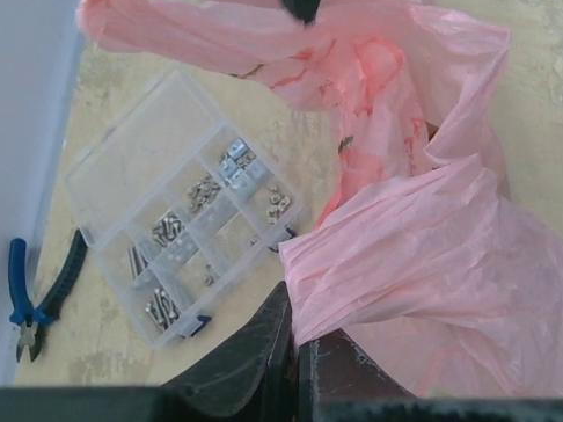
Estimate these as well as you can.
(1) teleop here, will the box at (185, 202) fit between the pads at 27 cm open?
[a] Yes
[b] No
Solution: a
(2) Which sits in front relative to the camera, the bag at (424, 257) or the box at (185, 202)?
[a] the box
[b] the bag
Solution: b
